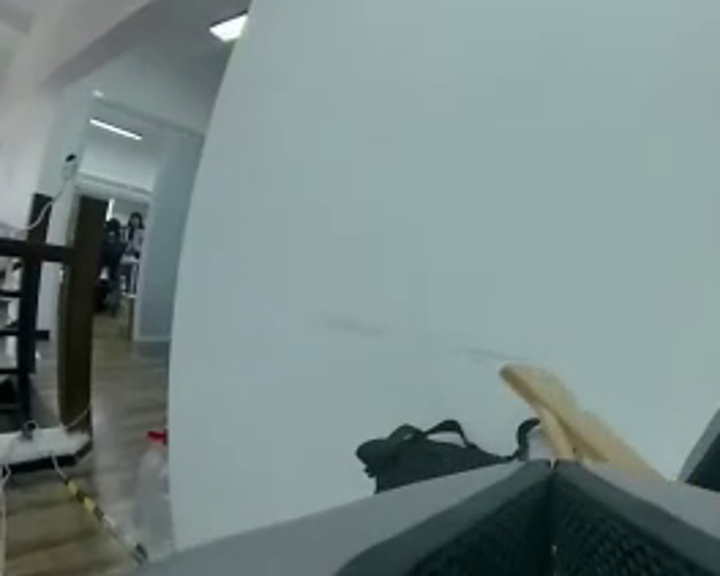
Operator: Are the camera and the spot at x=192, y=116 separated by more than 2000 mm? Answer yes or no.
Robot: yes
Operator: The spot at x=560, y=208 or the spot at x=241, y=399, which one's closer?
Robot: the spot at x=560, y=208
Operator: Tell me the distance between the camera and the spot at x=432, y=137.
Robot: 785 mm
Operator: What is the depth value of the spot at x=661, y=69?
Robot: 509 mm
